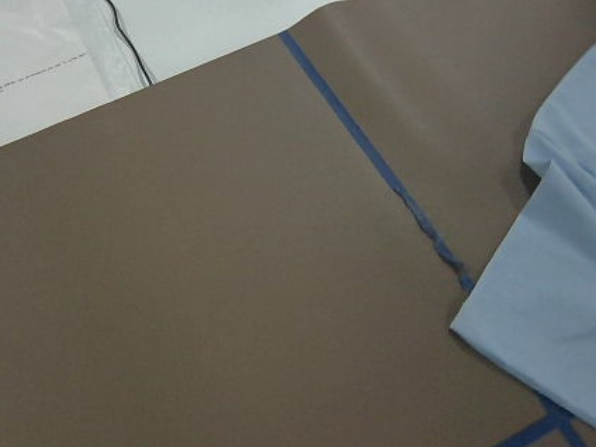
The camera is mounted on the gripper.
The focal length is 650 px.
sensor-to-point column 527, row 35 distance:
63.7 cm.
larger camera distance point column 63, row 329 or point column 197, row 111:
Point column 197, row 111.
viewer distance to point column 373, row 363:
48.5 cm.
est. distance point column 373, row 363 to point column 527, row 35:
35.9 cm.
